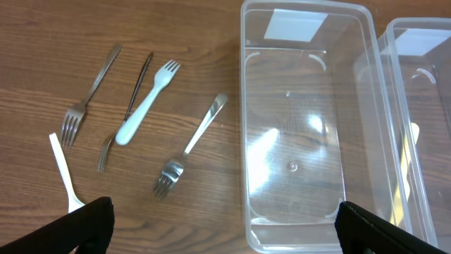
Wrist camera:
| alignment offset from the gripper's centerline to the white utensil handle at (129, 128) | 14.6 centimetres to the left and 8.0 centimetres down |
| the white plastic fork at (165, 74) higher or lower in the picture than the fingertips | higher |
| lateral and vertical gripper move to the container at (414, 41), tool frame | 30.2 centimetres to the right and 3.5 centimetres up |
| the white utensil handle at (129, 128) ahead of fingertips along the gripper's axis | 23.7 centimetres |
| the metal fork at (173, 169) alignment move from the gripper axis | 7.8 centimetres to the left and 13.2 centimetres down |
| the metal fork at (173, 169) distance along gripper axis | 20.4 centimetres |
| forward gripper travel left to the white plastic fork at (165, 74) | 29.8 centimetres |
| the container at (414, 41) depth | 36.4 centimetres |
